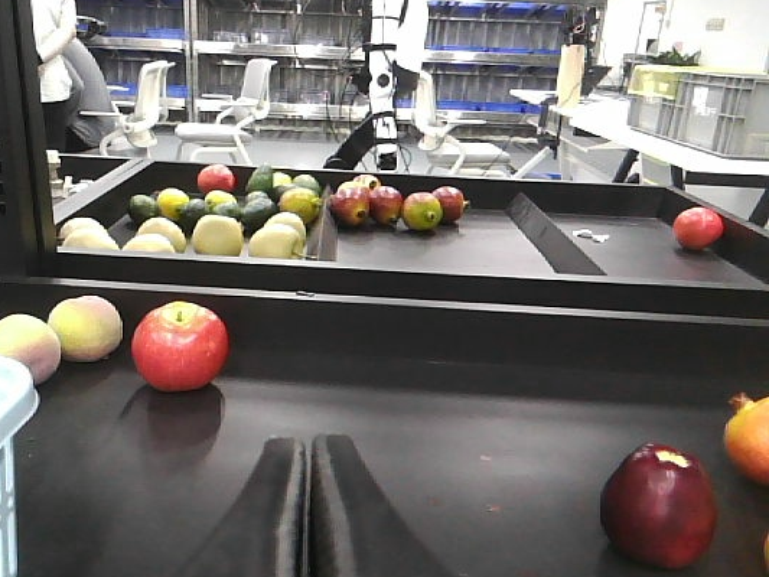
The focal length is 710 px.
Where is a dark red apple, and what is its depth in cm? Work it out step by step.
Location: (658, 509)
Edge pixels: (641, 562), (678, 450)
Size in pixels = sqrt((678 - 641)**2 + (562 - 450)**2) = 118 px
Real size ~ 8.4 cm
Depth = focal length * real size / size in pixels = 710 * 8.4 / 118 = 50.5 cm
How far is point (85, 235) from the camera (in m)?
1.015
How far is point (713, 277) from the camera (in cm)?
119.3
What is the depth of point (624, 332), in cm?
82.5
